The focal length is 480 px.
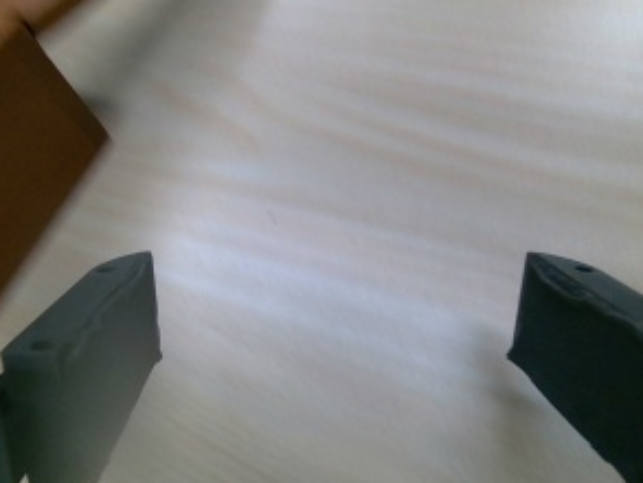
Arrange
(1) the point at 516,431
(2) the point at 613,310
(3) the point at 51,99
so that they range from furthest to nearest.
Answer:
(3) the point at 51,99 > (1) the point at 516,431 > (2) the point at 613,310

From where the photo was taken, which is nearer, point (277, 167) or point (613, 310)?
point (613, 310)

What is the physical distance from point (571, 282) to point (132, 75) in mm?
160

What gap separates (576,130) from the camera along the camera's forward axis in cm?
14.1

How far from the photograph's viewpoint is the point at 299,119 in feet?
0.508

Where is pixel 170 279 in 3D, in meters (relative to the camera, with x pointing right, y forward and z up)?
(-0.044, 0.135, -0.011)

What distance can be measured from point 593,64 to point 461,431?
0.384 feet

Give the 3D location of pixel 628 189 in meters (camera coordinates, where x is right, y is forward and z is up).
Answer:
(0.082, 0.131, 0.014)

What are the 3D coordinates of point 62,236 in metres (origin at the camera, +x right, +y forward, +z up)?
(-0.082, 0.146, 0.002)

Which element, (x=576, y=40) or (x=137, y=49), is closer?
(x=576, y=40)

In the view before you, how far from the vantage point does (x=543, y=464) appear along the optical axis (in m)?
0.106

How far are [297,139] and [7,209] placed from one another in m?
0.088

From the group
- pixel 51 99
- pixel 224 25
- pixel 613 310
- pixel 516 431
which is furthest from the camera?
pixel 224 25

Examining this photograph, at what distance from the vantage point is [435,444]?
0.110 meters

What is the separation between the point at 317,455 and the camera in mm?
111

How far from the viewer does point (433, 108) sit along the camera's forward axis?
0.150 metres

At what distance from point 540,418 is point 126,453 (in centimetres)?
10.0

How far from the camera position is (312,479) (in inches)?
4.28

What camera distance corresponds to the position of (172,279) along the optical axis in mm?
135

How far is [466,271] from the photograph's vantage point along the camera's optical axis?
0.127 m

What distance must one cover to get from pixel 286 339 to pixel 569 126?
0.333 feet

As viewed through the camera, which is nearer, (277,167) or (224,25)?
(277,167)

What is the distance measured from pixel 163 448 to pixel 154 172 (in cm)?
8.5
